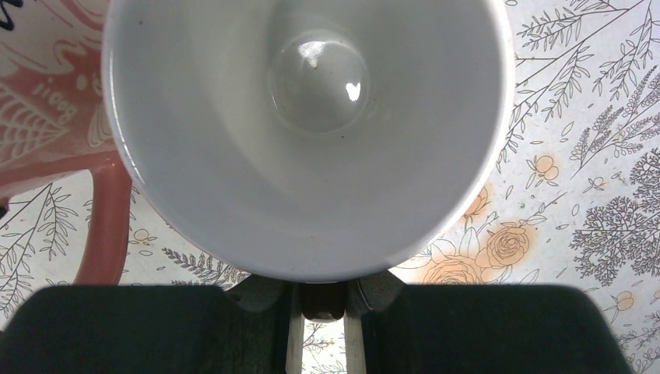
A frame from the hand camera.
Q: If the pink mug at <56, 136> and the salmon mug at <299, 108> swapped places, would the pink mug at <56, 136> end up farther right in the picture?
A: yes
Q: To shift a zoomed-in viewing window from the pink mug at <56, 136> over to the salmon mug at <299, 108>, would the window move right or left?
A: right
